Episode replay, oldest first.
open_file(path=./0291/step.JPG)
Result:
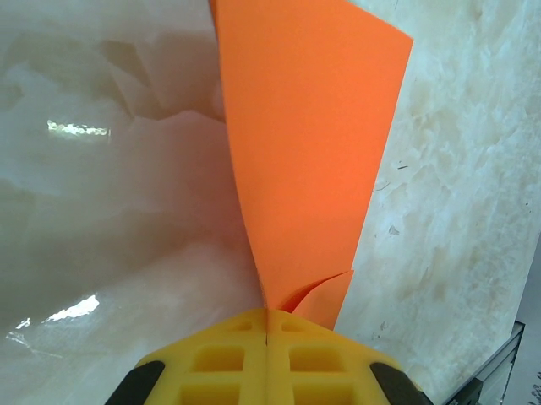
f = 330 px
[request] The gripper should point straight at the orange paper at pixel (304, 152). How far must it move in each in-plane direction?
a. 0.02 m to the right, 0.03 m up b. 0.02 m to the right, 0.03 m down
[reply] a.
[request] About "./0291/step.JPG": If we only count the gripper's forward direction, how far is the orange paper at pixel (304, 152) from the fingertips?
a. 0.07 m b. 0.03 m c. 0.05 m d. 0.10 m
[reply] a.
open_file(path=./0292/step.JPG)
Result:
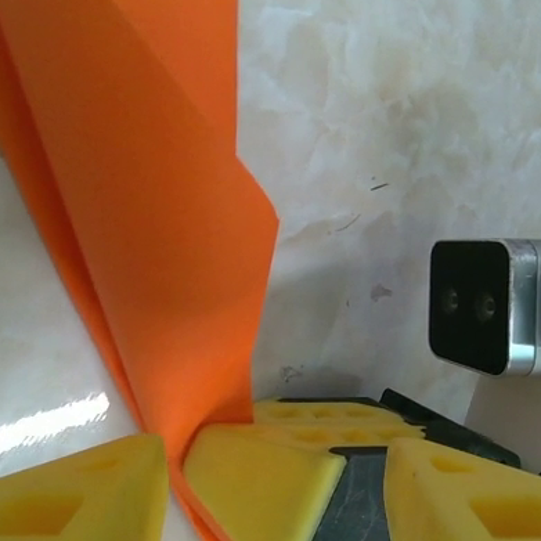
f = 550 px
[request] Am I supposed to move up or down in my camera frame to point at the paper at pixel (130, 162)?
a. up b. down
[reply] a.
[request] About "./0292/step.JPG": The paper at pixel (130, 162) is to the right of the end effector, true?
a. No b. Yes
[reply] a.
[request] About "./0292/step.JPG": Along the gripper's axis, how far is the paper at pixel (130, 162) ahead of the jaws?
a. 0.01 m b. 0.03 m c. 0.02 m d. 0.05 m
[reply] d.
